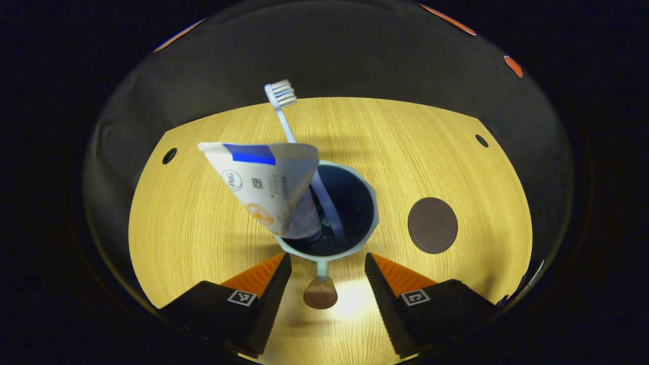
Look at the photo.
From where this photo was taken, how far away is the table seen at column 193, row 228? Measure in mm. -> Looking through the camera, the table seen at column 193, row 228 is about 214 mm away.
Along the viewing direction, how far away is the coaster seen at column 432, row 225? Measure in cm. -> The coaster seen at column 432, row 225 lies at roughly 21.5 cm from the camera.
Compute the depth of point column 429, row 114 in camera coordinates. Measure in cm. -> Point column 429, row 114 lies at roughly 35.2 cm from the camera.
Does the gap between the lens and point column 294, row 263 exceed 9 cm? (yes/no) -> yes
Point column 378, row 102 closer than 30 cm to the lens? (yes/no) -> no
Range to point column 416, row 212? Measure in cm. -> From the lens, point column 416, row 212 is about 22.9 cm away.
